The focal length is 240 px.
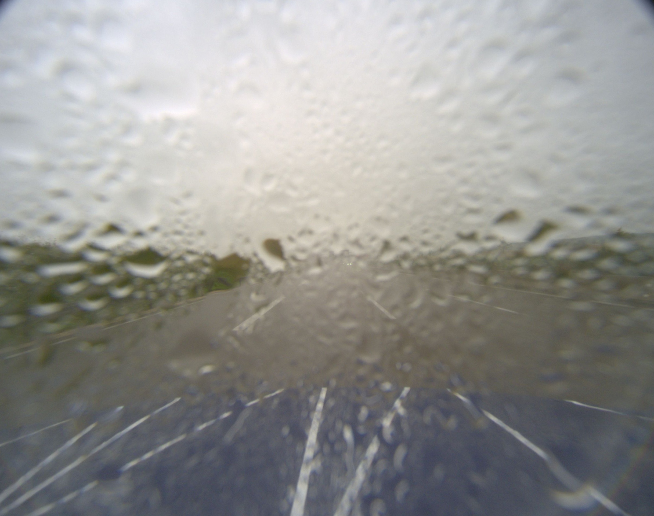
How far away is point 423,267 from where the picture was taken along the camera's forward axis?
26.8 m

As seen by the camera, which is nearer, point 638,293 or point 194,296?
point 638,293

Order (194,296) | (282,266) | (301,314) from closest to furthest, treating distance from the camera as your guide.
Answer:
(301,314)
(194,296)
(282,266)

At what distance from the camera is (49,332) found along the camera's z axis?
7.49m

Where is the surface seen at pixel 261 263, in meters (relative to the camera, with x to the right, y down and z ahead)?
(-12.00, 1.00, 44.57)

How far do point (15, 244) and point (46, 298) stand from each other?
164 inches

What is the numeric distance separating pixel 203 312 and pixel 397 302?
7.47 m

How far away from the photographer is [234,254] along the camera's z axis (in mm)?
38059

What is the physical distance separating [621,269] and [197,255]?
31.3m

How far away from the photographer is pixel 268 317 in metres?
7.65

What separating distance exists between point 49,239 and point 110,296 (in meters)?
5.01

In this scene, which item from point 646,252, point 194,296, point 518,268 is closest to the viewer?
point 646,252

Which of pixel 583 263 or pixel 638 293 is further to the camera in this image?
pixel 583 263

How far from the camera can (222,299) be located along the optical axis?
1206 cm

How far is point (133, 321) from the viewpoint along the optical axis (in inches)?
312

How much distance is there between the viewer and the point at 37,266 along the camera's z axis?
10768 millimetres

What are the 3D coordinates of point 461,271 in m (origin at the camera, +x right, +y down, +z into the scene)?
(10.40, 1.03, 19.00)

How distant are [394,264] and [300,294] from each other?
3369 cm

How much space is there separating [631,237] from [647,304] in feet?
117

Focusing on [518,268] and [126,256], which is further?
[126,256]

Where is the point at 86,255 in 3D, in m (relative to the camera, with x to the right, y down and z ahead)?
(-13.73, -0.13, 13.87)

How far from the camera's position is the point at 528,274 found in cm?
1255

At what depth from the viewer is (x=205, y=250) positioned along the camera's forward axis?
28.1 meters
